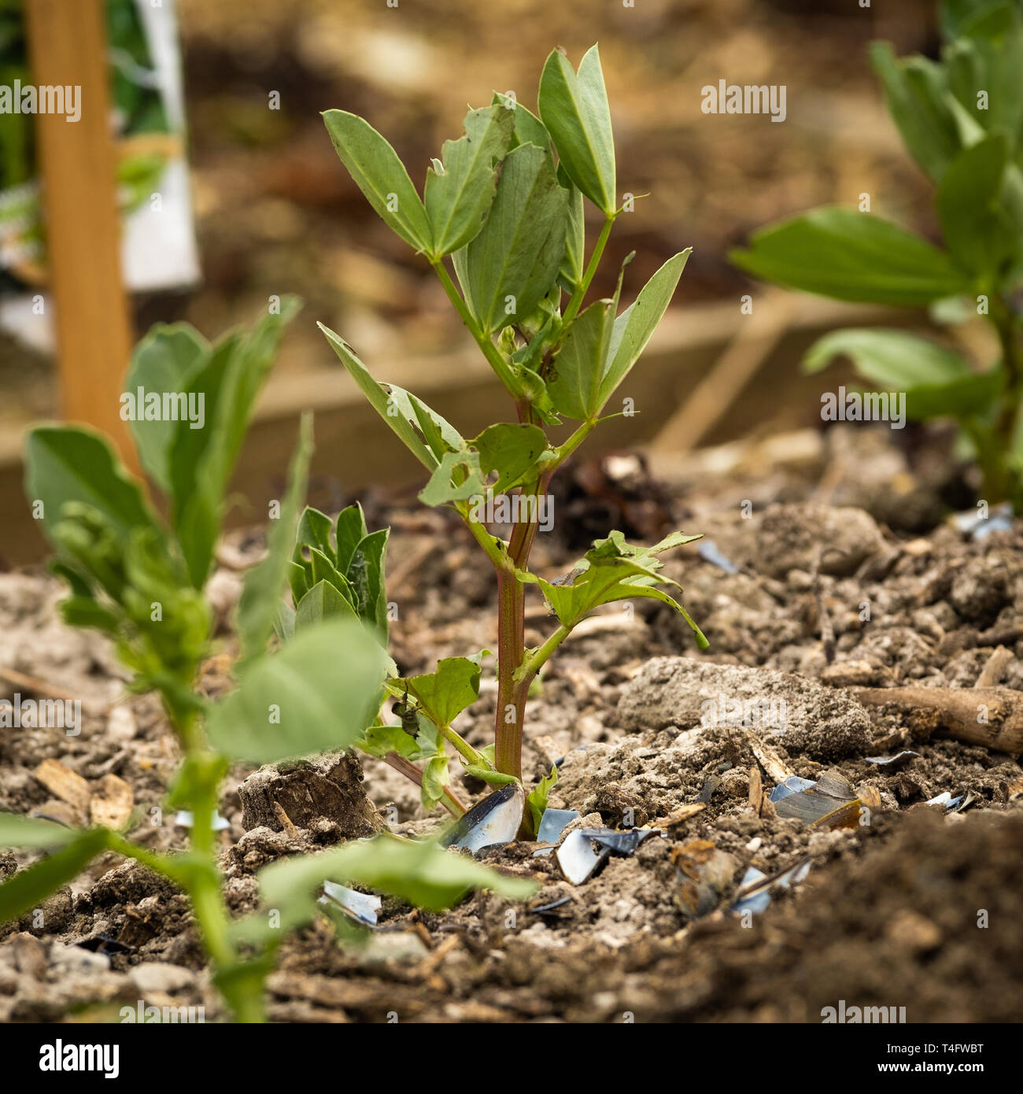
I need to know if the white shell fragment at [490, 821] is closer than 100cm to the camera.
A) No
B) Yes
B) Yes
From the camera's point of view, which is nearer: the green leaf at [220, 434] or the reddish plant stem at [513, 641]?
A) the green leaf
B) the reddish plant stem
A) the green leaf
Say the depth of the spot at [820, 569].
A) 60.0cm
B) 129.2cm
A) 60.0cm
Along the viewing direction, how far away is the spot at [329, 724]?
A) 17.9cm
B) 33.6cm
B) 33.6cm
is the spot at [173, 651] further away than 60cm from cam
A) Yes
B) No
B) No
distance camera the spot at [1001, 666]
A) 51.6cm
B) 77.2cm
A) 51.6cm
